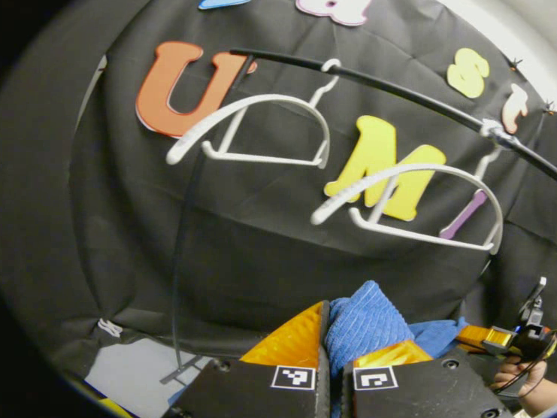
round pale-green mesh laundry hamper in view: false
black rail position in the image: column 410, row 95
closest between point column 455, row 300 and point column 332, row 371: point column 332, row 371
